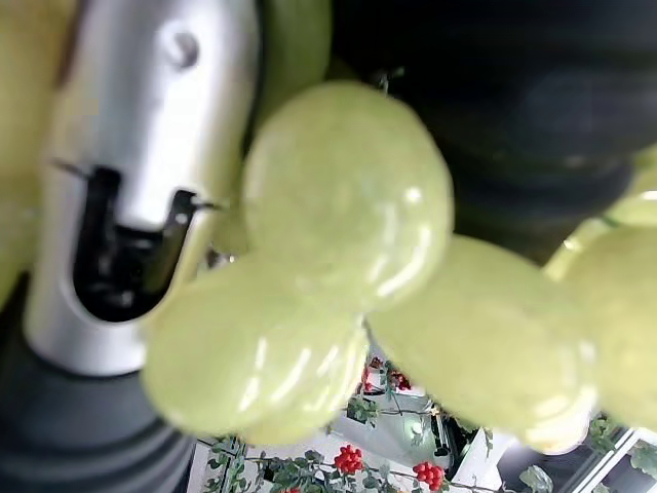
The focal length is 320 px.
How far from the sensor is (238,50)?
0.204ft

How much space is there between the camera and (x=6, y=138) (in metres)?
0.06

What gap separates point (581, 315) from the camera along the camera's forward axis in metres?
0.06

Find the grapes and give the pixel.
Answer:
(339, 204)

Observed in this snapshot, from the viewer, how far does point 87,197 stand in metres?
0.07

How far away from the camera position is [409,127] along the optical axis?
5.4 centimetres

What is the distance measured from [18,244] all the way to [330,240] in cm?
7.3

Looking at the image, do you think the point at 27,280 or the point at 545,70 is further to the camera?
the point at 27,280

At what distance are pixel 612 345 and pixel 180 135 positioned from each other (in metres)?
0.10

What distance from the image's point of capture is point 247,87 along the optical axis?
2.60 inches

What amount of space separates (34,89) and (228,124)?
0.04 metres

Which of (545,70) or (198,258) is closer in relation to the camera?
(545,70)

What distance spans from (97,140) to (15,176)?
22 millimetres

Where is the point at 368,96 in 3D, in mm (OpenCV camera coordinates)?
(6, -29, 55)

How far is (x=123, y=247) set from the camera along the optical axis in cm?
7.3

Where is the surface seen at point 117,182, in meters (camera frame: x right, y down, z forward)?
(-0.044, -0.017, 0.066)

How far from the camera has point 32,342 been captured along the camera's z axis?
7.8 centimetres

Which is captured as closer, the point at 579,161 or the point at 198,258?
the point at 579,161
